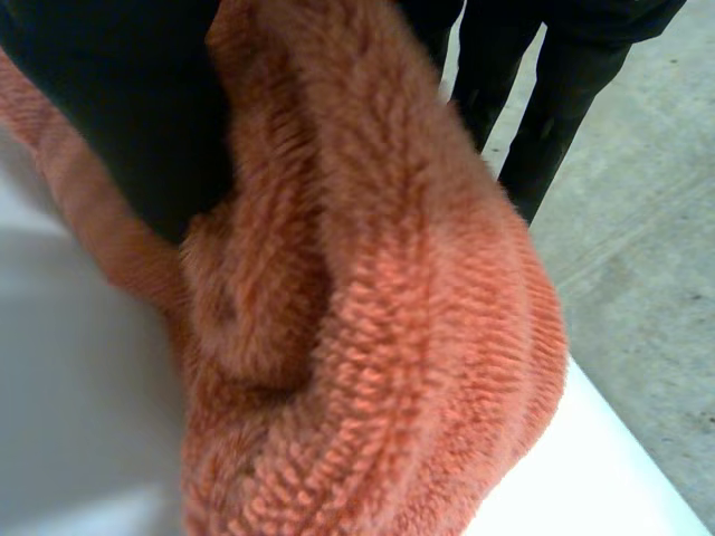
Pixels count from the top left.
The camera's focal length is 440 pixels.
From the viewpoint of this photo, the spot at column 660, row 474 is 0.49 m away.
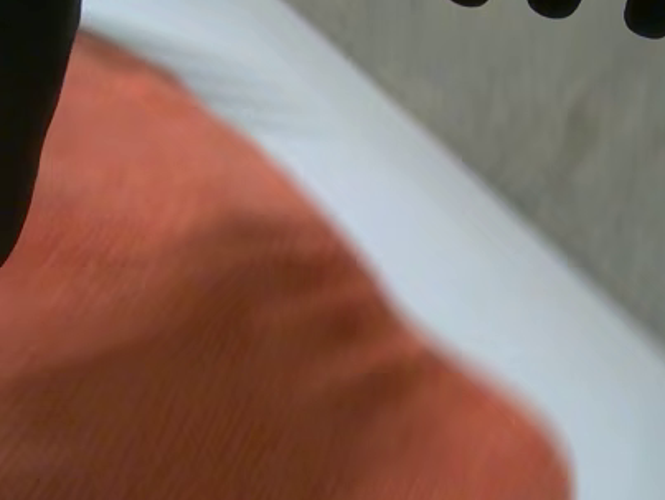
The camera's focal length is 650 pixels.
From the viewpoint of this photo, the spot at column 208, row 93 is 0.45 m away.
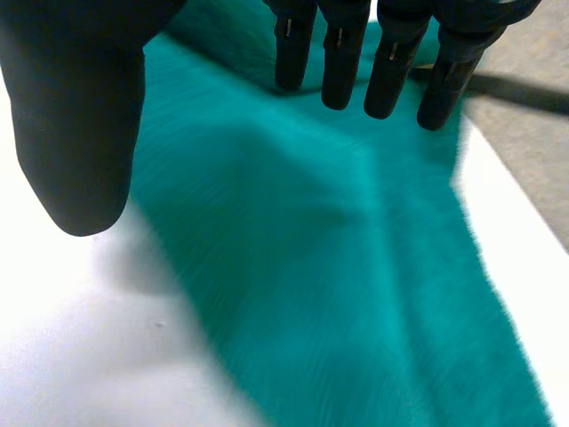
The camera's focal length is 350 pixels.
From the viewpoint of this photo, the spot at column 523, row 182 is 0.57 m away.
